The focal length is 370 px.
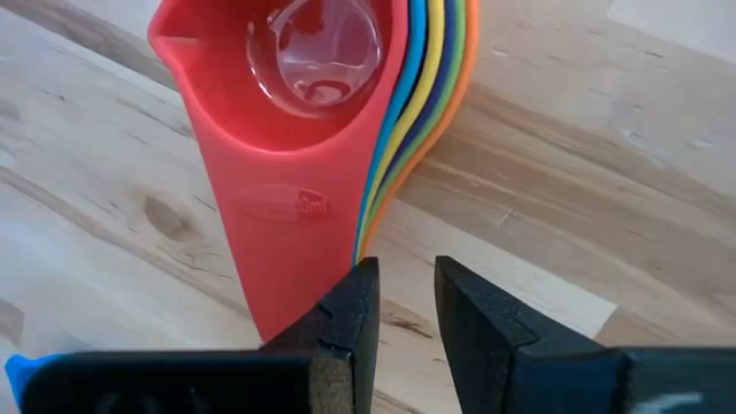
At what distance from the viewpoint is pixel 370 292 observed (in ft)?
0.271

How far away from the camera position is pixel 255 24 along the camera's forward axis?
12.5 cm

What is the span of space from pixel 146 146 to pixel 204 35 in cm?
11.3

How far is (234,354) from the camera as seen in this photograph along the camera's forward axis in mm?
35

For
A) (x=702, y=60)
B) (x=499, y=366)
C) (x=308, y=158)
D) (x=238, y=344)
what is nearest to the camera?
(x=499, y=366)

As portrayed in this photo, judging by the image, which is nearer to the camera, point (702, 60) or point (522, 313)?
point (522, 313)

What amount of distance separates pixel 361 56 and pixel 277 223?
72mm

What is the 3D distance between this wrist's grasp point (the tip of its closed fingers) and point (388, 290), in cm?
6.2

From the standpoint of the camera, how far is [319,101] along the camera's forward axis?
0.450ft

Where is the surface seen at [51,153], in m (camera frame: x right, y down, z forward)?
(-0.184, -0.031, 0.209)

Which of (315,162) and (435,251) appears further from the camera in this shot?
(435,251)

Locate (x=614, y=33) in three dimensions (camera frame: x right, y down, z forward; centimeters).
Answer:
(8.0, -5.8, 12.4)

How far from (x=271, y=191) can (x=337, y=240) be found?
0.067ft

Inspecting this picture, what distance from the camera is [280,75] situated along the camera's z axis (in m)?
0.136

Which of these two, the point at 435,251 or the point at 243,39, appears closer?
the point at 243,39

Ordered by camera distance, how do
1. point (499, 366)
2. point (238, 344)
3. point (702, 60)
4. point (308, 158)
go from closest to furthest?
point (499, 366), point (308, 158), point (702, 60), point (238, 344)

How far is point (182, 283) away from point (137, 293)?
0.035 metres

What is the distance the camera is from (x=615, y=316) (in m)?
0.144

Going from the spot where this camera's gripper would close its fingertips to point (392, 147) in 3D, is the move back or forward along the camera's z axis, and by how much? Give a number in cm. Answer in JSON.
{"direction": "back", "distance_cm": 2.1}

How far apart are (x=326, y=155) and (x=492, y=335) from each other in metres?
0.051

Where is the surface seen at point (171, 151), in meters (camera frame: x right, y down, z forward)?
(-0.102, -0.028, 0.185)

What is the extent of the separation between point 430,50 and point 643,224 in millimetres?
108

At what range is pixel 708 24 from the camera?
117mm

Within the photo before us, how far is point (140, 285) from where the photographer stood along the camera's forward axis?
8.33 inches

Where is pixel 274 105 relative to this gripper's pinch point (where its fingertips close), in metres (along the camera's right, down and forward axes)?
(-0.043, -0.052, 0.011)

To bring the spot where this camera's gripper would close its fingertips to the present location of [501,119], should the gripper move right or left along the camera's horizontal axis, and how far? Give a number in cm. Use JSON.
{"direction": "right", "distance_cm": 3.7}

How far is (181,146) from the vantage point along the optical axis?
18.3 cm
